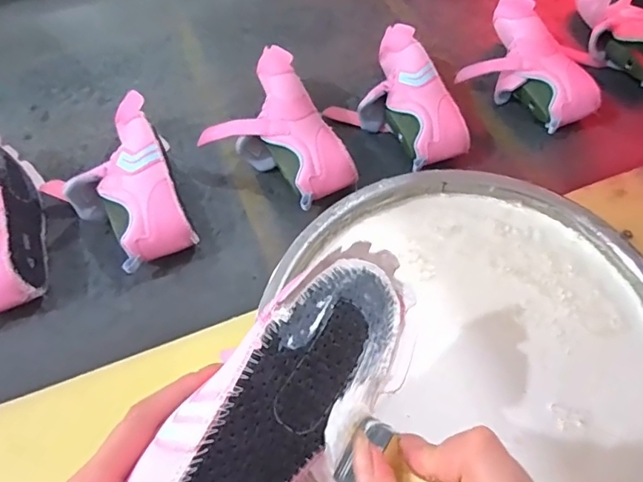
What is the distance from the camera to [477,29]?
825 mm

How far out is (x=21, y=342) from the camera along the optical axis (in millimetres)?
569

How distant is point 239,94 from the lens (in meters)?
0.756

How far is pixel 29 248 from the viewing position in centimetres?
58.4

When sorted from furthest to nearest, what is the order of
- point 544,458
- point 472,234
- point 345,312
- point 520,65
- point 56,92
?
point 56,92, point 520,65, point 472,234, point 544,458, point 345,312

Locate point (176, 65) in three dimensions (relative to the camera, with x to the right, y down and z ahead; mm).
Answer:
(-220, -271, 796)

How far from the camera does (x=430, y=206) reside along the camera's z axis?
1.550 ft

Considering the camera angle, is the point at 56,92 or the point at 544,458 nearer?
the point at 544,458

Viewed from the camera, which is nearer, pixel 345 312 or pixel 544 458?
pixel 345 312

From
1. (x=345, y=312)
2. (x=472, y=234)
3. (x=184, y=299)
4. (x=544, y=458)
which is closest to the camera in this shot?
(x=345, y=312)

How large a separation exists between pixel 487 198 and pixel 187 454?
0.352 meters

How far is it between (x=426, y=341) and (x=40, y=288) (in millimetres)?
423

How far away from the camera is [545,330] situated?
0.397m

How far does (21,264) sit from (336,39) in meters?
0.554

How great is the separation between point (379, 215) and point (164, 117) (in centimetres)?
41.8

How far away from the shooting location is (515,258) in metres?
0.438

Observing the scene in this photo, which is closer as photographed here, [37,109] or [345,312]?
[345,312]

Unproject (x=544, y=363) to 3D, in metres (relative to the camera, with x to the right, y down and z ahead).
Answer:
(0.180, 0.098, 0.383)

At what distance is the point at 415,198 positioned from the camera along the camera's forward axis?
47.7 centimetres

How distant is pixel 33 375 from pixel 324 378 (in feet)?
1.402

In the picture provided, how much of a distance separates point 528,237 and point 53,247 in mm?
546

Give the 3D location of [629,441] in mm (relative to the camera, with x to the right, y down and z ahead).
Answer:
(228, 149, 347)

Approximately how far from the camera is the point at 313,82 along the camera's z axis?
746 mm
